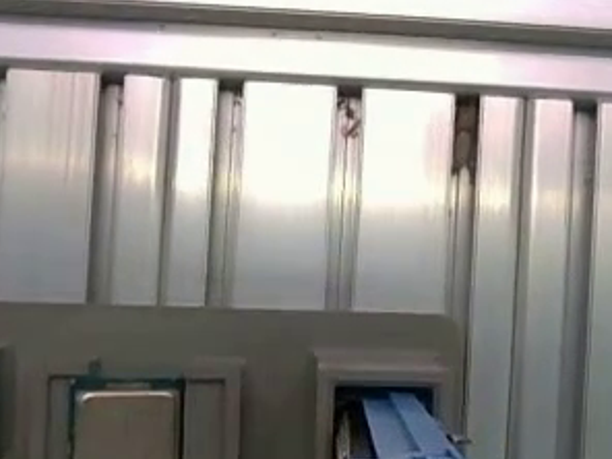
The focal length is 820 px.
Q: distance from camera to pixel <551, 317>? Use a full sentence.
A: Measured from the camera, pixel <551, 317> is 27.4 centimetres away.
Q: distance from camera to pixel <610, 437>? Use a full sentence.
A: Measured from the camera, pixel <610, 437> is 27.1 centimetres away.
Q: distance from camera to pixel <284, 42>? Use a full sentence.
A: Measured from the camera, pixel <284, 42> is 28.2 centimetres away.
Q: distance from camera to pixel <366, 410>? Use a full sentence.
A: Measured from the camera, pixel <366, 410> is 21.5 centimetres away.
Q: distance from camera to pixel <288, 19>? Use a full sentence.
A: Measured from the camera, pixel <288, 19> is 28.3 centimetres away.
Q: distance from camera to pixel <19, 114>? Use a full sentence.
A: Measured from the camera, pixel <19, 114> is 28.2 centimetres away.
Q: I want to know how far pixel <284, 42> is from pixel <366, 410>. Use a full sentence.
A: Taking depth into account, pixel <284, 42> and pixel <366, 410> are 13.2 centimetres apart.
